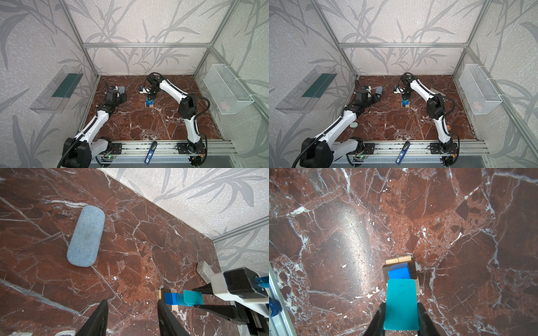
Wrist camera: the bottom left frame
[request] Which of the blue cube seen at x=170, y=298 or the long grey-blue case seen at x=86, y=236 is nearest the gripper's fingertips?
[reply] The long grey-blue case.
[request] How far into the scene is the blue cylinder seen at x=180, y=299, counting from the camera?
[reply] Around 26.0 centimetres.
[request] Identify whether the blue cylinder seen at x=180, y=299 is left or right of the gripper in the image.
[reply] Right.
